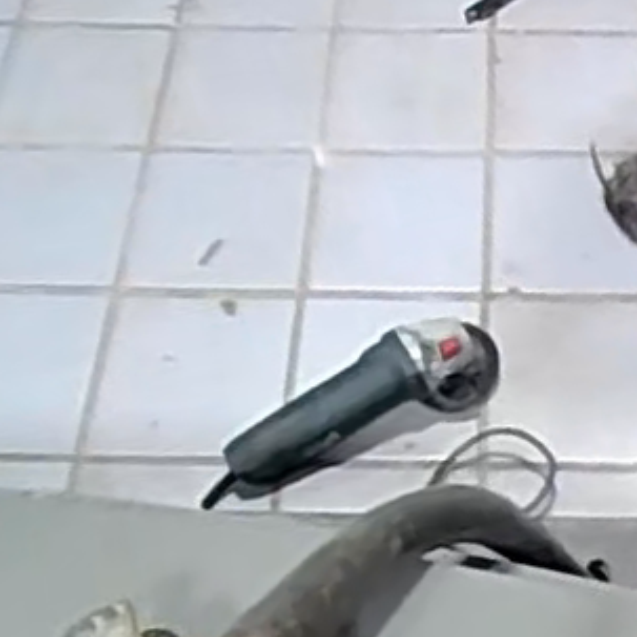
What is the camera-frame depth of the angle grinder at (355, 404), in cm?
141.5
